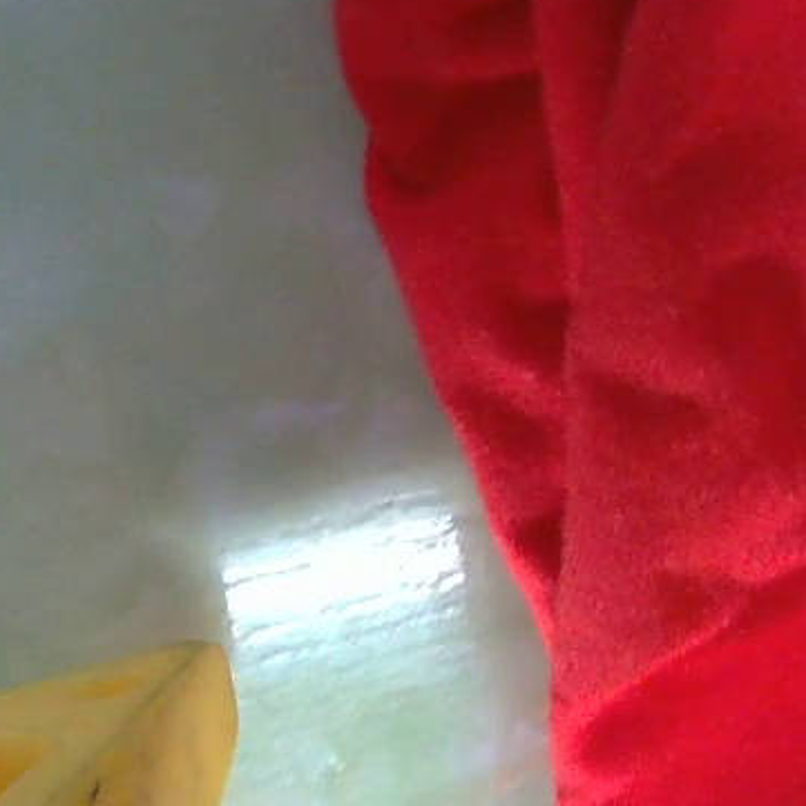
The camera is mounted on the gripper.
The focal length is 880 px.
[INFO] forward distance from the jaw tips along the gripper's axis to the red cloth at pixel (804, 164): 0.8 cm
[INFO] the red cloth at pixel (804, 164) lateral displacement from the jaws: 2.3 cm right
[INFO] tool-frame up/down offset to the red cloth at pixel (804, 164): 5.0 cm up
